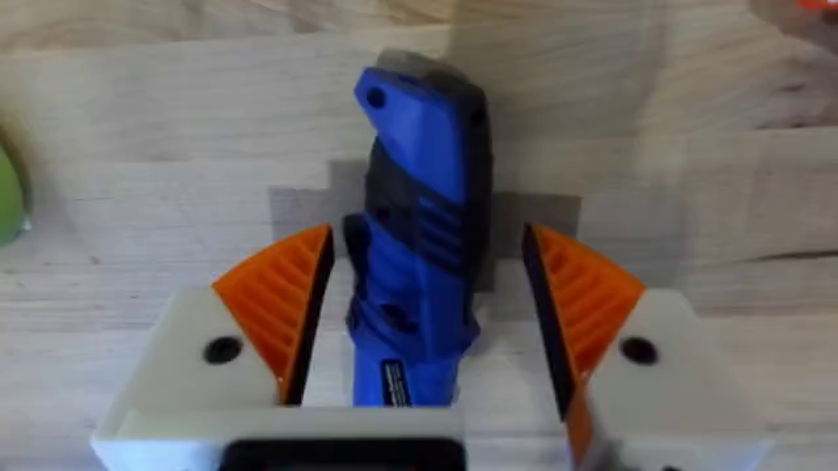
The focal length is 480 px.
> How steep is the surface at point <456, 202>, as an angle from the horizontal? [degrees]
18
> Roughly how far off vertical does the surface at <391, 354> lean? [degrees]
81
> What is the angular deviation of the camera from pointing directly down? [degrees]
30
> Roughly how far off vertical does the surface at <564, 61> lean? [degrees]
90
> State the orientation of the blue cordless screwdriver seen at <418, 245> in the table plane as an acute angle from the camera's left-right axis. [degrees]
89
